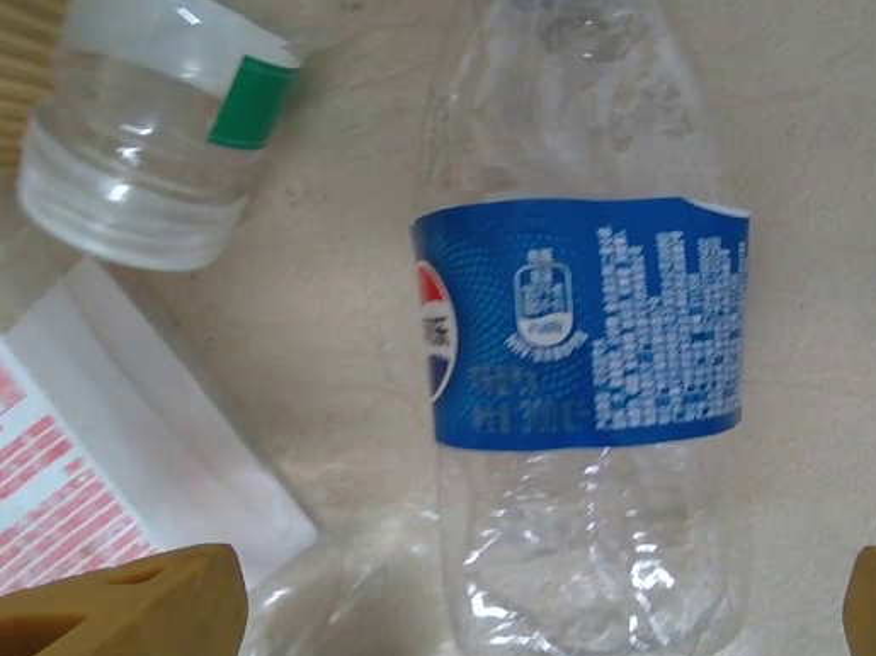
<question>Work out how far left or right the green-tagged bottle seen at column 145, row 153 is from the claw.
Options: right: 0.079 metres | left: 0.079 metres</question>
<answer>left: 0.079 metres</answer>
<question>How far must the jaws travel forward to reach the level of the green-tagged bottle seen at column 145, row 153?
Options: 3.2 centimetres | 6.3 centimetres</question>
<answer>6.3 centimetres</answer>
